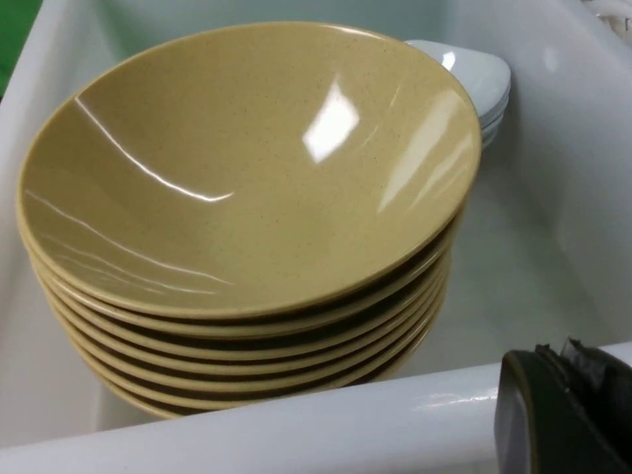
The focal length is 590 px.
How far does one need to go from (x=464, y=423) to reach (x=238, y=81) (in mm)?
252

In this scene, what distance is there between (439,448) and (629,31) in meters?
0.467

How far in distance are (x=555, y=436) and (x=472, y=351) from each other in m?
0.307

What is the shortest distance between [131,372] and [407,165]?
0.178 metres

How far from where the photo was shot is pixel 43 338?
1.041ft

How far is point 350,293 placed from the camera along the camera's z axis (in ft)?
0.749

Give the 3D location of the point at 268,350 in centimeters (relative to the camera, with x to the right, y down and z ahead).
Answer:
(-1.9, 4.5, 23.7)

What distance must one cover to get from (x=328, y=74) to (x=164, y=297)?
0.562 ft

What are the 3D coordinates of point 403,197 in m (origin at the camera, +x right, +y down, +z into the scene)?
(0.048, -0.021, 0.324)

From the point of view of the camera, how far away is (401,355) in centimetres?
27.9

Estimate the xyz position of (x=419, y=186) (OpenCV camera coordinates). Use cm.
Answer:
(5.5, -2.7, 31.5)

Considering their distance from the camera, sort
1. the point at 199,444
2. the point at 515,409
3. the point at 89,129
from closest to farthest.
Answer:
1. the point at 515,409
2. the point at 199,444
3. the point at 89,129

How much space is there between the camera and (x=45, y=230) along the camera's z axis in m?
0.266

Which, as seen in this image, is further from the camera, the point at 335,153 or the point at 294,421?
the point at 335,153

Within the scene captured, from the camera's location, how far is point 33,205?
0.891 feet

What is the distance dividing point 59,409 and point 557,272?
1.090 feet

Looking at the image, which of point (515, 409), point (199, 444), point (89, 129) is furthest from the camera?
point (89, 129)

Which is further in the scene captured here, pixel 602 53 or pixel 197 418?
pixel 602 53

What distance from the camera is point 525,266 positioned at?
16.91 inches

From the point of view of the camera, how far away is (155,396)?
0.252 metres

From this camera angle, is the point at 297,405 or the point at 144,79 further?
the point at 144,79

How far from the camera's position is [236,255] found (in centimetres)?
34.7

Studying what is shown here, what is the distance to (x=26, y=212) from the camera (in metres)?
0.264
